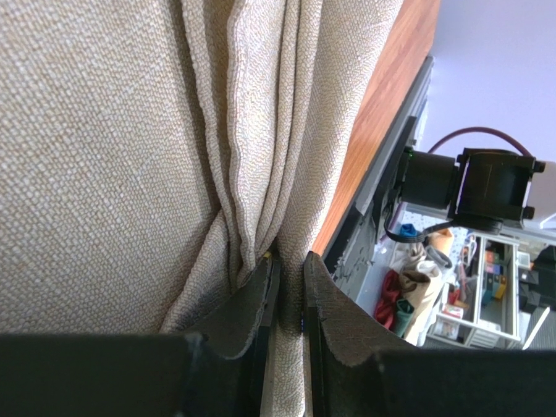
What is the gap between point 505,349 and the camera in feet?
0.106

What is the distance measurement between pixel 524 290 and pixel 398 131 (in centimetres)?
416.5

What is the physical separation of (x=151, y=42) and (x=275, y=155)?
0.178ft

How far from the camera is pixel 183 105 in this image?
94mm

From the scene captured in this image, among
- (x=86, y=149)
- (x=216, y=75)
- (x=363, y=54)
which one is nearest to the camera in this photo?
(x=86, y=149)

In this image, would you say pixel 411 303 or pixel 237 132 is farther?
pixel 411 303

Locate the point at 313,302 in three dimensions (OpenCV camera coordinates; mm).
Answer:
(9, 22, 96)

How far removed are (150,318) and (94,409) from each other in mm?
78

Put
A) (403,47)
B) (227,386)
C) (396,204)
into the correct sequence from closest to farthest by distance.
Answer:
(227,386)
(403,47)
(396,204)

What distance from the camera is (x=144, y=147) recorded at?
0.087 metres

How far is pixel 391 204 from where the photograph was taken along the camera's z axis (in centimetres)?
46.9

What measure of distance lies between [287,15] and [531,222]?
1.230 ft

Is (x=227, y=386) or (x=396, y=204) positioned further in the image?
(x=396, y=204)

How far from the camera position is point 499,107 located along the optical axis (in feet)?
2.291

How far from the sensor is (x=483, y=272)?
4.021m

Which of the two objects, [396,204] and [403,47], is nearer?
[403,47]

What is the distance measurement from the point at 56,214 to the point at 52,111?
0.71 inches

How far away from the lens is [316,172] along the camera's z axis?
13.1 cm

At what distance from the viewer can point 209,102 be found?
0.098 m

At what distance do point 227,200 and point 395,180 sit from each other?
37.6cm

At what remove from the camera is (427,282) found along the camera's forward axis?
0.730 meters

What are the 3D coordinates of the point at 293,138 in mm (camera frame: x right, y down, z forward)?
(5, -22, 127)

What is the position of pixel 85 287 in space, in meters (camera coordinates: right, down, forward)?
(-0.039, 0.016, 0.082)
